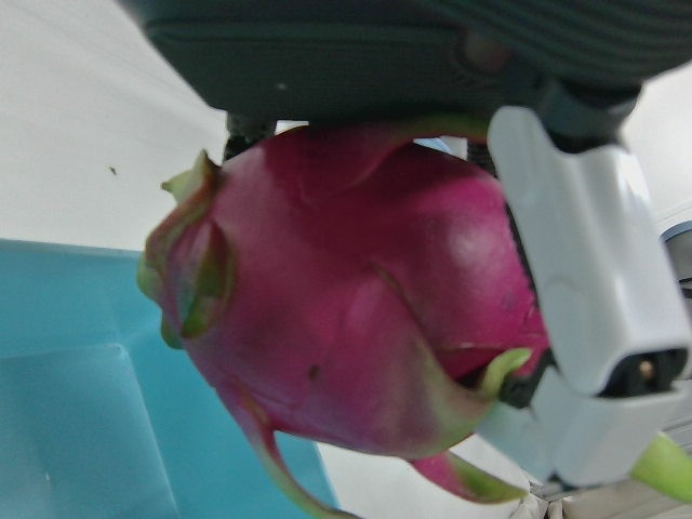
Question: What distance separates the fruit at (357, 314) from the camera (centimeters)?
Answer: 9.5 cm

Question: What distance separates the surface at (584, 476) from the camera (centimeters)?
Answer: 7.9 cm

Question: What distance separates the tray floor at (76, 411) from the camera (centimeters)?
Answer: 27.3 cm

